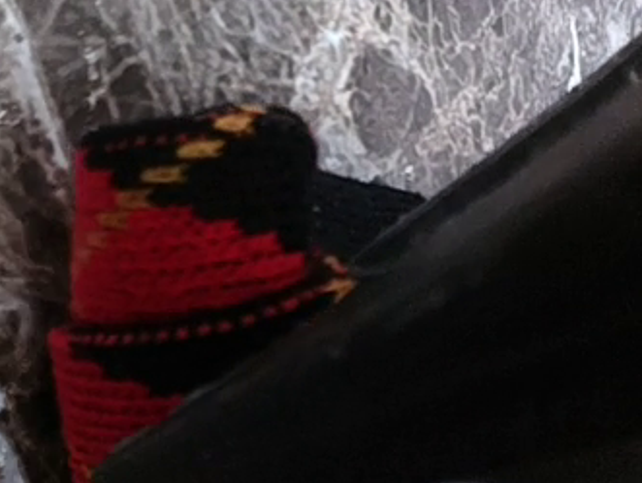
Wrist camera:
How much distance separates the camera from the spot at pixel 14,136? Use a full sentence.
In camera coordinates, the spot at pixel 14,136 has a depth of 7.2 cm.
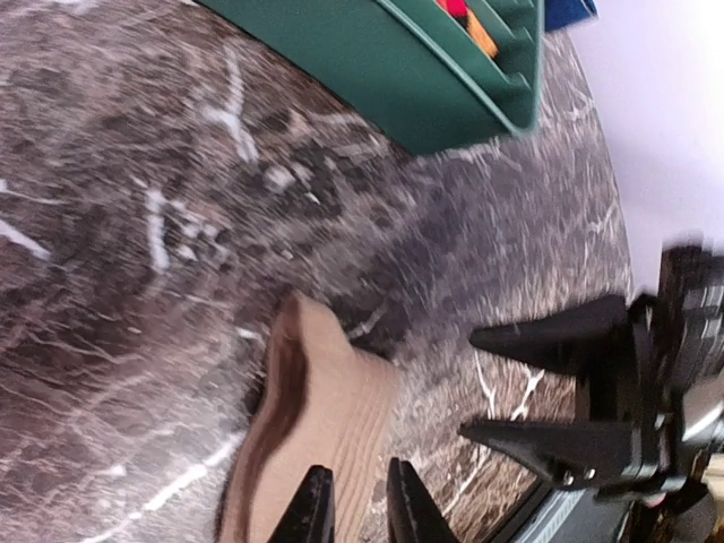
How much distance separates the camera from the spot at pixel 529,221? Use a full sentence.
In camera coordinates, the spot at pixel 529,221 has a depth of 34.7 cm.
